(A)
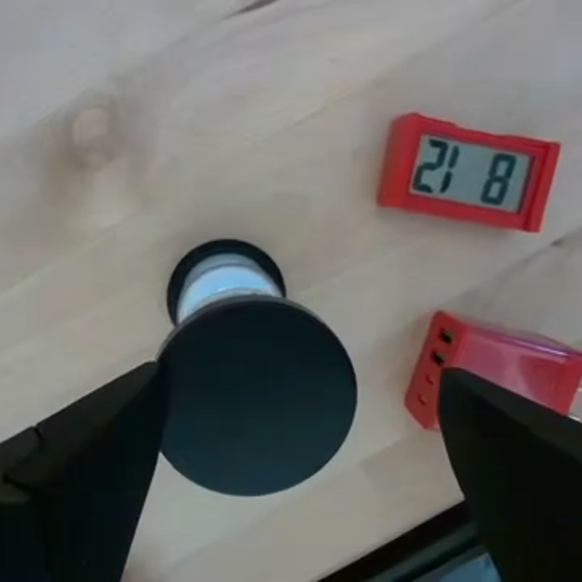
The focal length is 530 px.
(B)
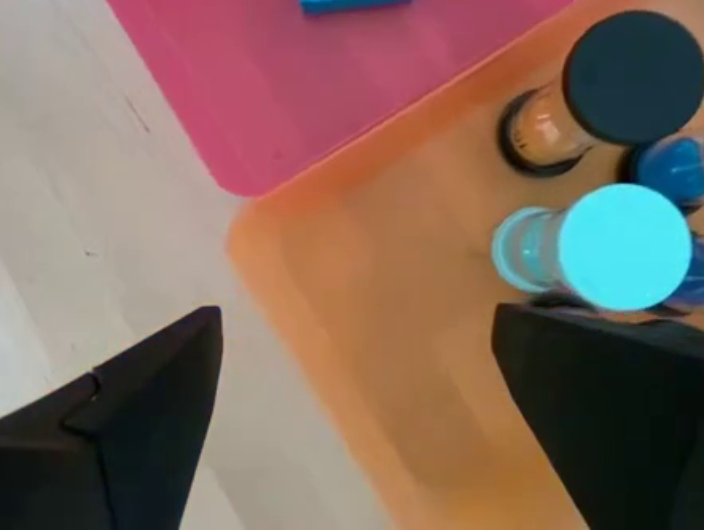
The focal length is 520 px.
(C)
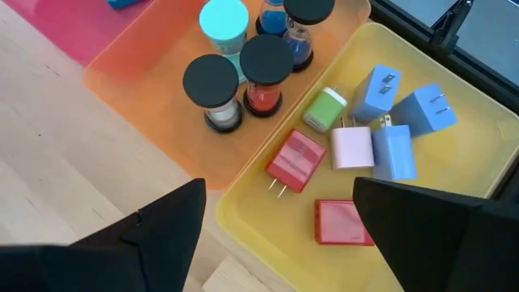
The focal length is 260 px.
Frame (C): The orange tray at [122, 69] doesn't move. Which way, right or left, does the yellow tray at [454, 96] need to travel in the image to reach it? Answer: left
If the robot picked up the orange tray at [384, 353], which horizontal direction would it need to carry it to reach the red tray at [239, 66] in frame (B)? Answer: left
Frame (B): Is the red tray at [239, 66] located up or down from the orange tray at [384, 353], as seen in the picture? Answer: up
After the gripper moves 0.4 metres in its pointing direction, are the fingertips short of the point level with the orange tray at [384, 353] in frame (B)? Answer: no
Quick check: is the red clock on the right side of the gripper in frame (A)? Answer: yes
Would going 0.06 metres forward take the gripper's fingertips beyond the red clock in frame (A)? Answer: no
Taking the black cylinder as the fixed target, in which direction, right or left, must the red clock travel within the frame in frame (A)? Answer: left
